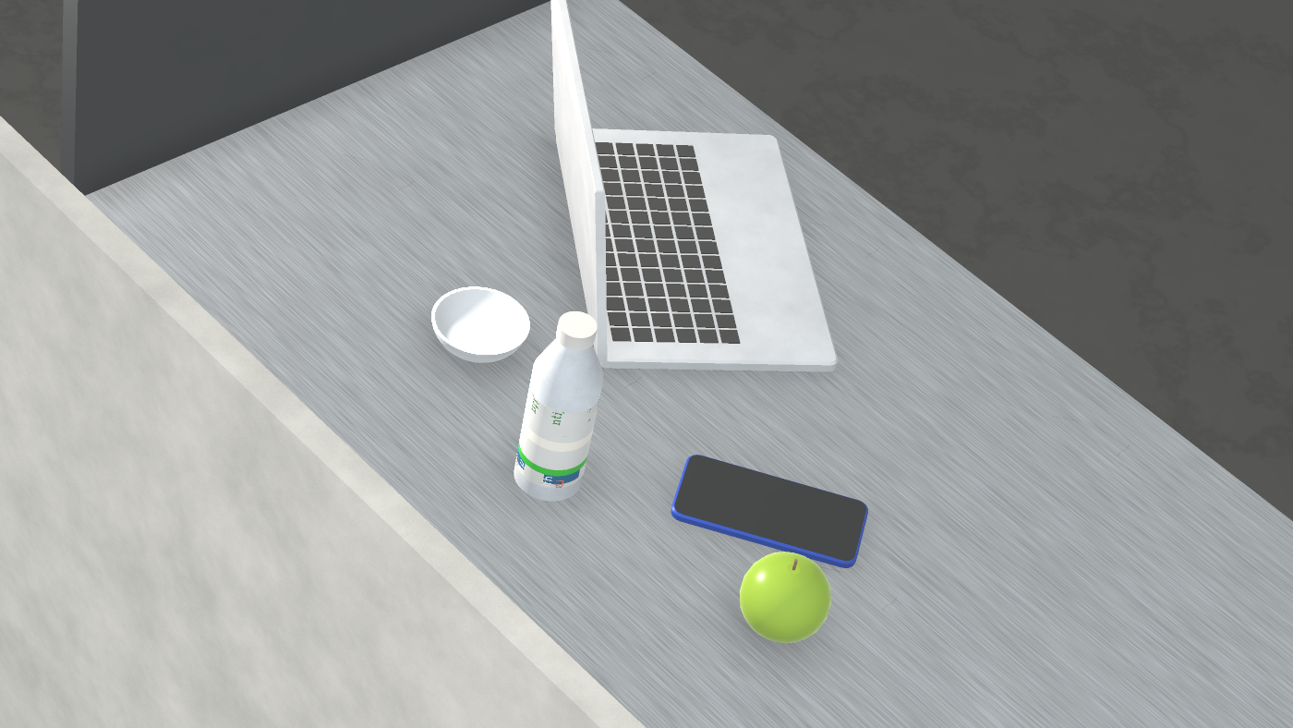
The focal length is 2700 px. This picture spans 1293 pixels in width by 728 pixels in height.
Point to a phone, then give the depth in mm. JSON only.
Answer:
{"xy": [770, 511], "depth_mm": 2174}

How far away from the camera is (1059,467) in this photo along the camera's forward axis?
227.8cm

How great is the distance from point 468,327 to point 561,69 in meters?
0.243

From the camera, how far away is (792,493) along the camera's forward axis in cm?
219.3

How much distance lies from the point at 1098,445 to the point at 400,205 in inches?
25.32

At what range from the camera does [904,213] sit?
363.0 centimetres

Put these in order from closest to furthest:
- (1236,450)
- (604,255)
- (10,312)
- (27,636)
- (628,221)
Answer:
(10,312)
(27,636)
(604,255)
(628,221)
(1236,450)

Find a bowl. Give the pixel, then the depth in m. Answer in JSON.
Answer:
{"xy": [479, 323], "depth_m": 2.284}

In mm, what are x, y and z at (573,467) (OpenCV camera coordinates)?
(-57, 82, 2136)

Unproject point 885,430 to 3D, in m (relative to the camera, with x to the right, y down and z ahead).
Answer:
(0.201, 0.056, 2.277)

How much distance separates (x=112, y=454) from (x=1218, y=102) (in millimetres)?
2526

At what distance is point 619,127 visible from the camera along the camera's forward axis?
2.514m

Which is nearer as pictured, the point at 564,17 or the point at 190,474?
the point at 190,474

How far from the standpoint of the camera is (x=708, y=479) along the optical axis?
7.182 ft

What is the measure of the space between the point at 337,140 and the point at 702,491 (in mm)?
512

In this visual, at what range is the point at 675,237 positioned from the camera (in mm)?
2394

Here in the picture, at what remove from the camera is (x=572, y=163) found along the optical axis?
7.630 ft

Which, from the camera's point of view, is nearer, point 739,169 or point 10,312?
point 10,312

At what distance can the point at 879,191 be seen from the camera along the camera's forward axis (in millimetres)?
3656
